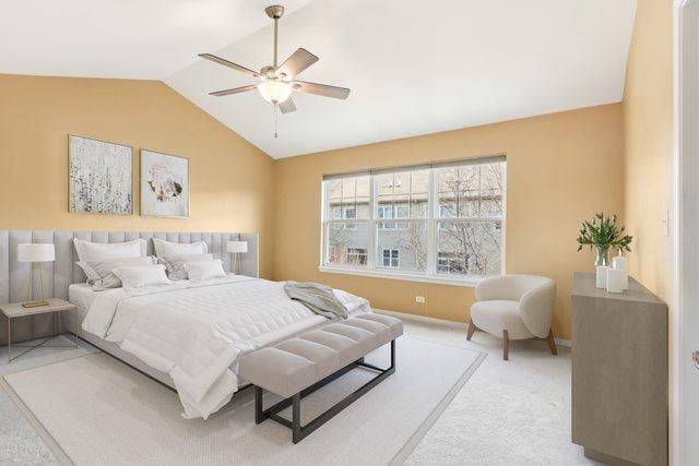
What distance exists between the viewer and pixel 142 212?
14.8 ft

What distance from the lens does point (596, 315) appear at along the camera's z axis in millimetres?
1860

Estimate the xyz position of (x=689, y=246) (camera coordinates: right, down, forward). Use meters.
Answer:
(1.36, 0.05, 1.38)

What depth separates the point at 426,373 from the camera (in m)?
3.01

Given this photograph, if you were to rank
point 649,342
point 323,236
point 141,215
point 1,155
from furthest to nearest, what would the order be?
point 323,236
point 141,215
point 1,155
point 649,342

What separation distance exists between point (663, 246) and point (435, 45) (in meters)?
2.40

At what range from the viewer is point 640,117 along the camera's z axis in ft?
8.13

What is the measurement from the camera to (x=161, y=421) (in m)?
2.22

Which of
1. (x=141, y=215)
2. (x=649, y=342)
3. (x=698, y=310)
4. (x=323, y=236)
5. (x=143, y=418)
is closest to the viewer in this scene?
(x=698, y=310)

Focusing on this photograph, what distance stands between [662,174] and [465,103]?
245 centimetres

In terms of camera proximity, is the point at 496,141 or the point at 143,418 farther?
the point at 496,141

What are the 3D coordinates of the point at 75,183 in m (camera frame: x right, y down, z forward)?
(-3.10, -0.56, 3.93)

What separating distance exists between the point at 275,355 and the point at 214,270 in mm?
2586

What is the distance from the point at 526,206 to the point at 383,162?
203cm

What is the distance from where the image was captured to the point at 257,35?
3.40 metres

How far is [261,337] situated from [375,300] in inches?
113

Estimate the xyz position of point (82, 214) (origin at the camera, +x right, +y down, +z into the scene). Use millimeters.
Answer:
(-3095, -215, 4016)

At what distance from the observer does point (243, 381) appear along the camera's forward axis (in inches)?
92.0

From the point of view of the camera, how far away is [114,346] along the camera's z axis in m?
3.07

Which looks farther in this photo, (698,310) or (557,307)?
(557,307)

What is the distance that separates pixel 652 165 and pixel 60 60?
16.3ft

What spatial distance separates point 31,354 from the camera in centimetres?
330

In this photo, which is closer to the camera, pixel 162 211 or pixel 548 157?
pixel 548 157
